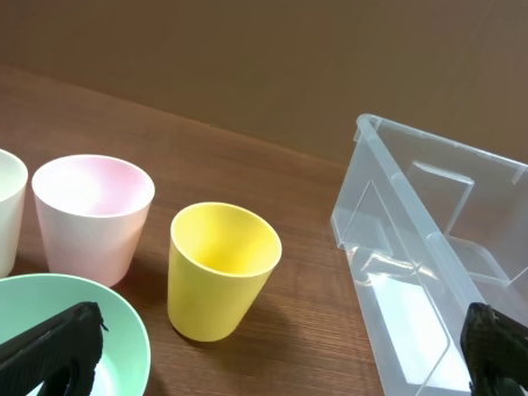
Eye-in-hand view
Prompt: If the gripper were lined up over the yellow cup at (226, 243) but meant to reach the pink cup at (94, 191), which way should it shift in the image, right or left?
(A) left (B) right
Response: (A) left

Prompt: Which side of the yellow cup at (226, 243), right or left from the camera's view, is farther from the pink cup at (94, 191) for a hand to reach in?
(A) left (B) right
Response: (B) right

